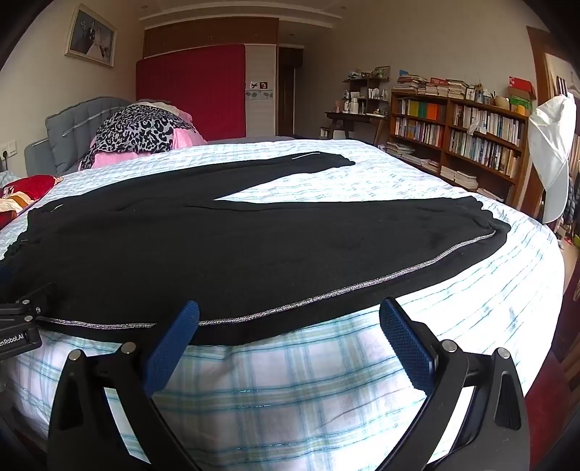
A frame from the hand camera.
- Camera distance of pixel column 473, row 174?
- about 143.8cm
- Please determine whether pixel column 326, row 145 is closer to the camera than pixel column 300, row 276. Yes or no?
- no
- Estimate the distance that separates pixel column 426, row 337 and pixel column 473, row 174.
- about 222.2cm
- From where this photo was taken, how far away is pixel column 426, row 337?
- about 7.0cm
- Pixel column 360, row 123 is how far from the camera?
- about 303.9cm
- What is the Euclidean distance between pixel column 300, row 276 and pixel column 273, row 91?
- about 420.7cm
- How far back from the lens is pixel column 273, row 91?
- about 341.8cm
